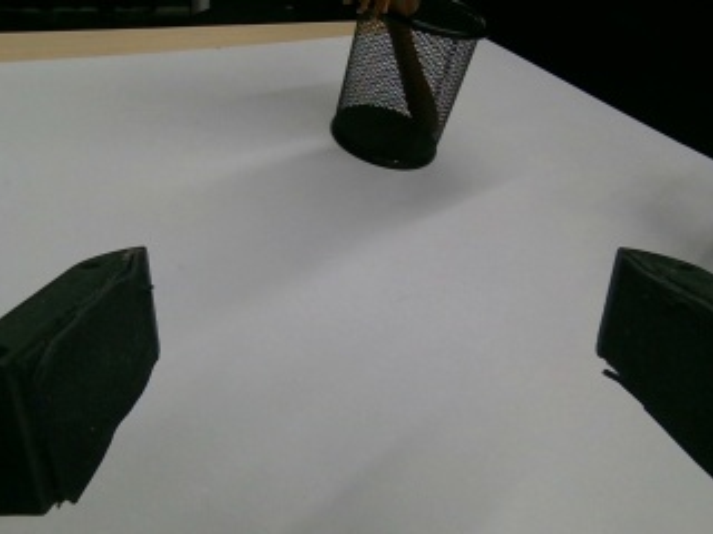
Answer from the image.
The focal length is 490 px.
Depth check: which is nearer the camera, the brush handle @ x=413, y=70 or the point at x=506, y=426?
the point at x=506, y=426

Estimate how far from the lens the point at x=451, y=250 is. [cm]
29.4cm

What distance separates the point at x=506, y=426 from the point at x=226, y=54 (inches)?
14.7in

